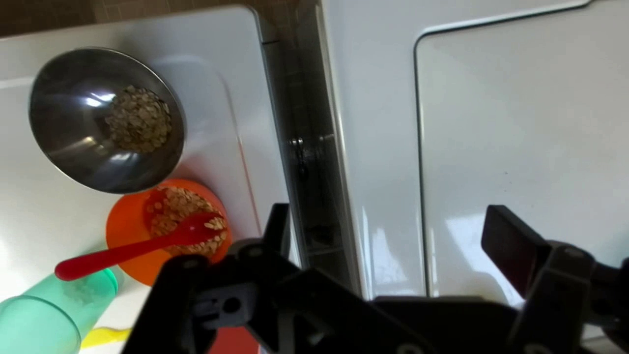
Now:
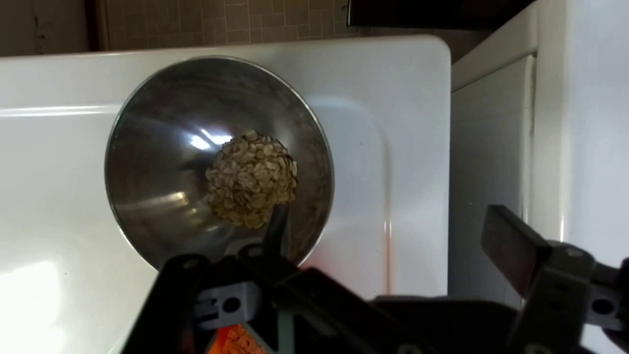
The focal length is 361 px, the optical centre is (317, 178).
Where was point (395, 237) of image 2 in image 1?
[244, 143]
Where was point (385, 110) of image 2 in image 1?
[219, 61]
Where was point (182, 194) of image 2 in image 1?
[90, 138]
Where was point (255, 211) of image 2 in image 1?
[147, 140]
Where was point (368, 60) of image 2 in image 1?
[199, 27]
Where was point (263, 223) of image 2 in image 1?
[154, 148]
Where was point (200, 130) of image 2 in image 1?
[90, 93]
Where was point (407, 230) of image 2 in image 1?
[250, 137]
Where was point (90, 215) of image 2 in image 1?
[27, 162]
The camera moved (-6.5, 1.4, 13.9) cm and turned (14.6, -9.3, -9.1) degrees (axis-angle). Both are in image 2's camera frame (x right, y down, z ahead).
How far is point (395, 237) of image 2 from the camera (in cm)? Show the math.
Match in image 1: (244, 143)
Lens distortion: small
Without the rotation = (244, 143) rotated by (-14.6, 9.3, 9.1) degrees = (302, 229)
Disparity in x = 302 - 395 = -93 px
Pixels from centre = 302 - 317 = -15 px
Depth = (focal length * move right - pixels from centre * move ahead) / disparity = (361 * (-6.5) - (-15) * 13.9) / (-93) = (-2346.5 - (-208.5)) / (-93) = -2138 / (-93) = 23.0 cm
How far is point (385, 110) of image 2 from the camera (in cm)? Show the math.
Match in image 1: (219, 61)
Lens distortion: small
Without the rotation = (219, 61) rotated by (-14.6, 9.3, 9.1) degrees = (294, 150)
Disparity in x = 294 - 385 = -91 px
Pixels from centre = 294 - 317 = -23 px
Depth = (focal length * move right - pixels from centre * move ahead) / disparity = (361 * (-6.5) - (-23) * 13.9) / (-91) = (-2346.5 - (-319.7)) / (-91) = -2026.8 / (-91) = 22.3 cm
